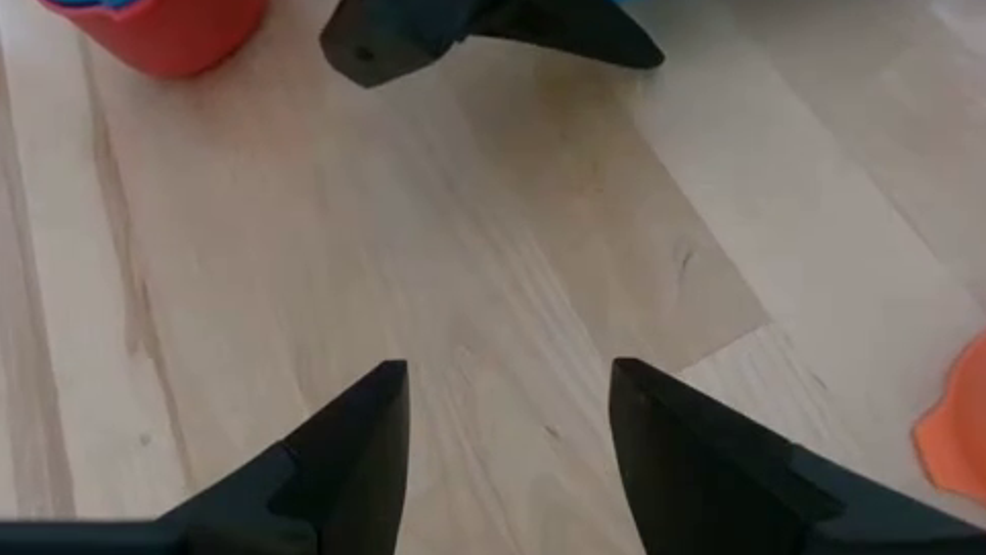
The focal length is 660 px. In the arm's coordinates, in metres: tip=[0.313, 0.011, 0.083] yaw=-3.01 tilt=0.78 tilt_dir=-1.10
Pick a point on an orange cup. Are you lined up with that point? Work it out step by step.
Orange cup: at (191, 21)
Where the gripper would land if lowered straight down: (577, 442)
Error right in the picture ≈ -0.128 m
Error up in the picture ≈ 0.154 m
Picture right, in the arm's axes = (cos(yaw), sin(yaw)) = (cos(-3.01), sin(-3.01)) = (-0.991, -0.131)
Picture up, in the arm's axes = (-sin(yaw), cos(yaw)) = (0.131, -0.991)
Move = error right · picture right + error up · picture up = -0.128 · (-0.991, -0.131) + 0.154 · (0.131, -0.991) = (0.147, -0.136) m
Target = tip + move = (0.313, 0.011) + (0.147, -0.136) = (0.460, -0.125) m
Distance to move = √(0.147² + (-0.136)²) = 0.200 m
Lined up (within 0.02 m)? 0.200 ≥ 0.02, so no
